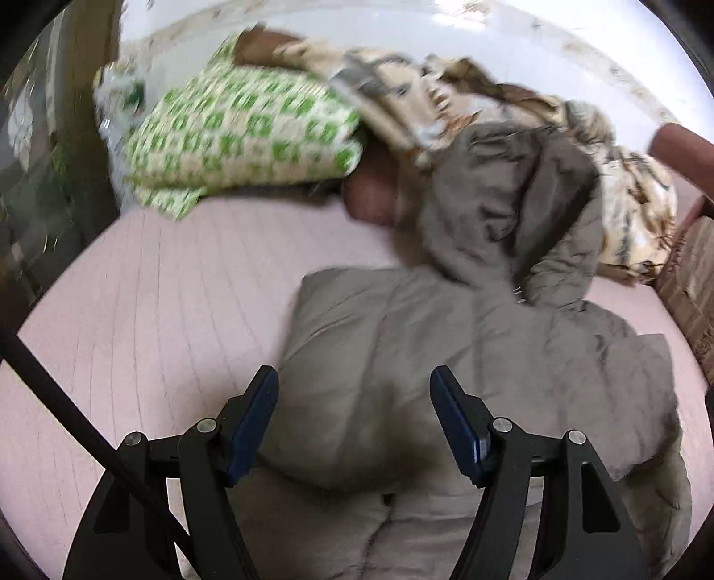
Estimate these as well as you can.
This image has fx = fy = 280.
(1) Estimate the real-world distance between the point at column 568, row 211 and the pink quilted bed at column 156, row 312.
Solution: Around 56.8 centimeters, point to point.
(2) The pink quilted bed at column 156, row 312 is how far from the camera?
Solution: Approximately 26.6 centimeters.
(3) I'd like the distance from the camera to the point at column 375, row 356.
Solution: Depth: 17.4 centimeters.
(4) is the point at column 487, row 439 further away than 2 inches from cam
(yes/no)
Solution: yes
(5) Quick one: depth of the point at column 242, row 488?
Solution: It's 13.0 centimeters away.
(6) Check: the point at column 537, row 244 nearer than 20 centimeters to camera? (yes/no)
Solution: no
